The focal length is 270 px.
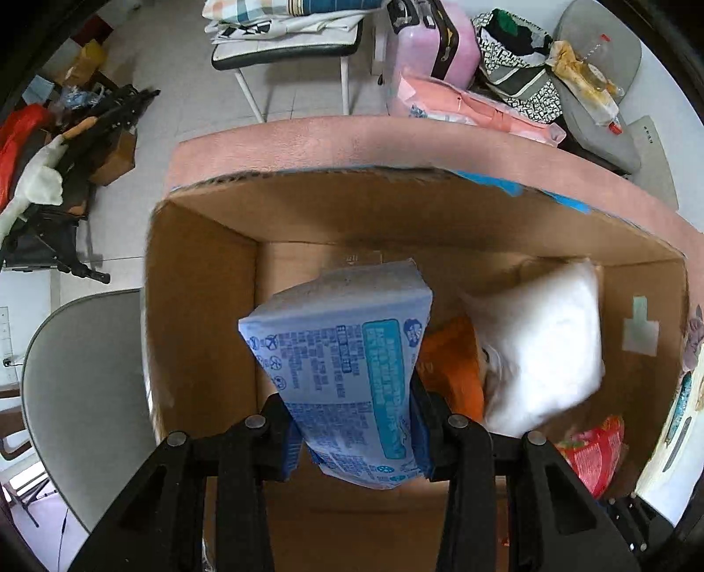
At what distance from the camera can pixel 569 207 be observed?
7.8 centimetres

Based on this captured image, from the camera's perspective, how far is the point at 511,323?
0.456 feet

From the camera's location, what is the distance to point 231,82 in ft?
2.82

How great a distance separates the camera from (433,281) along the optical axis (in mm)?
183

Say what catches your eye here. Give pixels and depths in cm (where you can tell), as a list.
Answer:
- pink suitcase (431, 39)
- red pack (593, 452)
- light blue soft pack (343, 365): 8.3 cm
- open cardboard box (395, 207): 10.9 cm
- grey chair (78, 395)

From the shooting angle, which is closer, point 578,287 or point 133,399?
point 578,287

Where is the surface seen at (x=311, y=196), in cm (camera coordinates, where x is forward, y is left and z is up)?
(9.9, 1.7, 4.0)

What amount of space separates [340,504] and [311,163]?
29.1cm

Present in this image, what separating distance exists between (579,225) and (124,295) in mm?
378

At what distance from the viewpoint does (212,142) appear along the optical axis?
0.622 feet

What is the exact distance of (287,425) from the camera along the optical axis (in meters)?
0.08

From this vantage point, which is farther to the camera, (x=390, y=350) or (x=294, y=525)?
(x=294, y=525)

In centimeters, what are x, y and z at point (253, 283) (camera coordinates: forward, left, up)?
(18.0, 7.0, 1.1)

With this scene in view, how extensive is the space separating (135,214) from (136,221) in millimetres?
41

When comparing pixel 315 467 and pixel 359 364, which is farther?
pixel 315 467

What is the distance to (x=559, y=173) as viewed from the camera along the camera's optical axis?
180 millimetres

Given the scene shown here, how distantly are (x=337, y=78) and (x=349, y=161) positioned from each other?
1070 millimetres

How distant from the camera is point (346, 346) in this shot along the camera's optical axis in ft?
0.27
